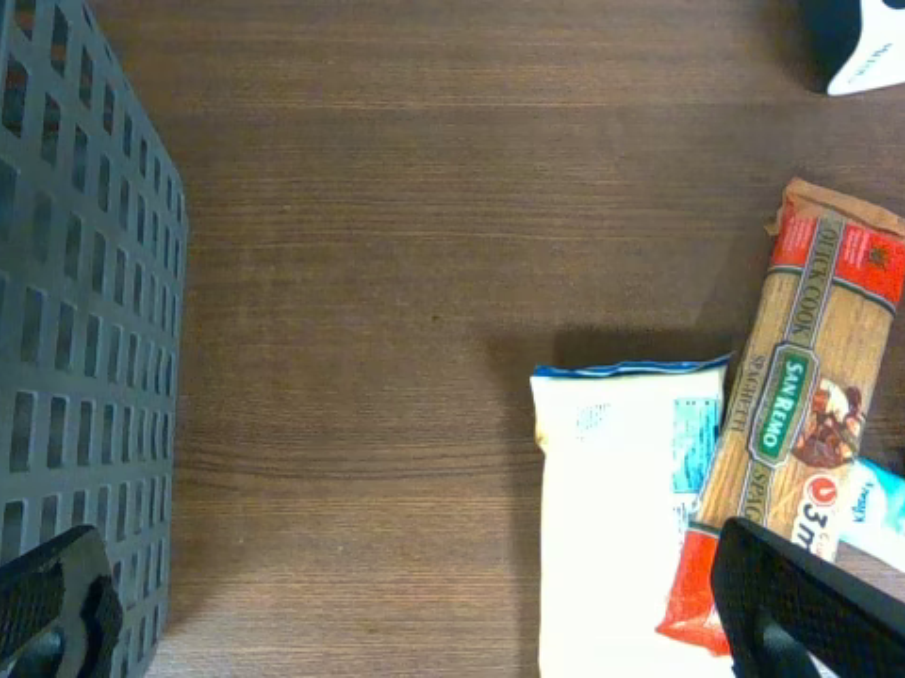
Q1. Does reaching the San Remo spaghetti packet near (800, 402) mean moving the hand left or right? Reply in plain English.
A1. To line up with the San Remo spaghetti packet near (800, 402), the gripper must shift right.

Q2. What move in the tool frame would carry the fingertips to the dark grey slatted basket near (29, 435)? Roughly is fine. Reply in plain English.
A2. Measured from the fingertips in gripper coordinates, the dark grey slatted basket near (29, 435) lies 0.13 m to the left, 0.05 m down and 0.10 m forward.

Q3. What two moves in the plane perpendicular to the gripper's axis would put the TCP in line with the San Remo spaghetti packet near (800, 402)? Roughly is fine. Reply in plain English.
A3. In the gripper frame, pointing the fingers straight at the San Remo spaghetti packet near (800, 402) calls for a shift of 0.24 m to the right and 0.13 m down.

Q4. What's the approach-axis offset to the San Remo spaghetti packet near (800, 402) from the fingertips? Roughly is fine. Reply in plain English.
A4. Counting only the direction the gripper points, the San Remo spaghetti packet near (800, 402) is ahead of the jaw tips by 0.25 m.

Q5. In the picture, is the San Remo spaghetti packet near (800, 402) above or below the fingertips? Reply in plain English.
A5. The San Remo spaghetti packet near (800, 402) appears above the fingertips in the picture.

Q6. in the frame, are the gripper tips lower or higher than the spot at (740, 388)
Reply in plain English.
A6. The gripper tips are lower in the frame.

